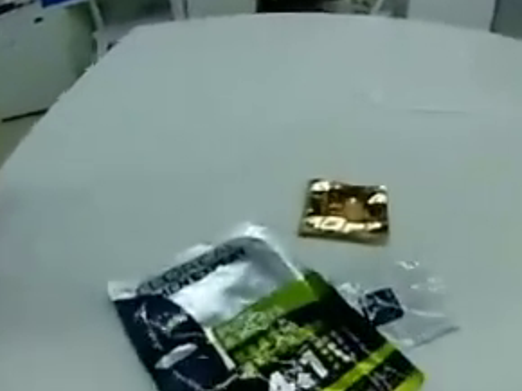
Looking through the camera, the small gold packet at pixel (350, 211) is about 287 millimetres away.
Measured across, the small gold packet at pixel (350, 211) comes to 63 millimetres.
